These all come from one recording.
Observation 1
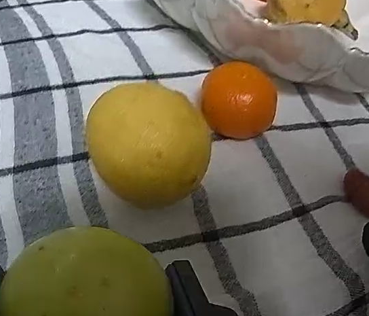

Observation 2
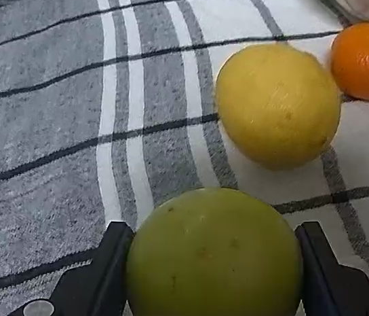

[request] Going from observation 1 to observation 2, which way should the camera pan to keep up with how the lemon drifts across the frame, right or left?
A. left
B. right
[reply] B
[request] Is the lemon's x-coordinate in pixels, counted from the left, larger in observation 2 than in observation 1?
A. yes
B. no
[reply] A
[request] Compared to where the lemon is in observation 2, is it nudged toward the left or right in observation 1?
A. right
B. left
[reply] B
